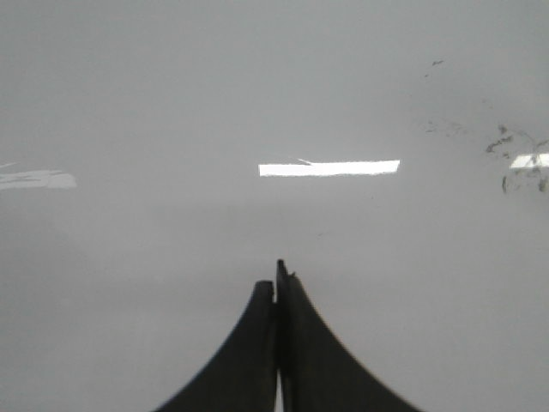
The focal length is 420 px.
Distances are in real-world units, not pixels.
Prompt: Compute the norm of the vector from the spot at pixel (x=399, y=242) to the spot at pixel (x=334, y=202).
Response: approx 6.6 cm

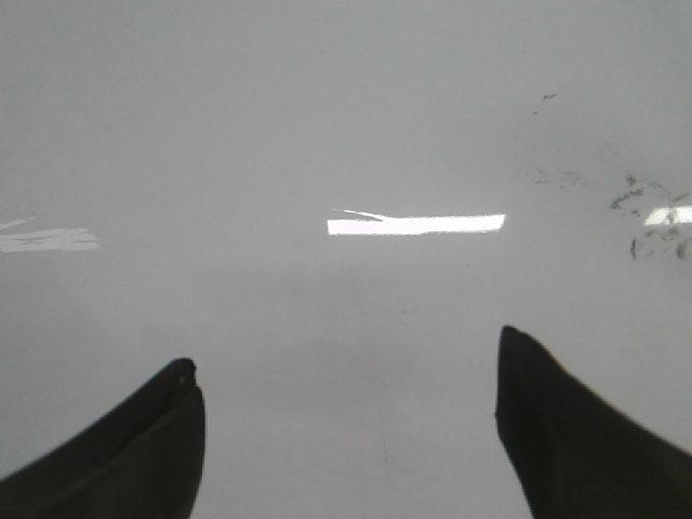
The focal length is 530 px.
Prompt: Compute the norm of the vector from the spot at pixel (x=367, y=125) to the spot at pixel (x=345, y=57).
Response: approx 4.9 cm

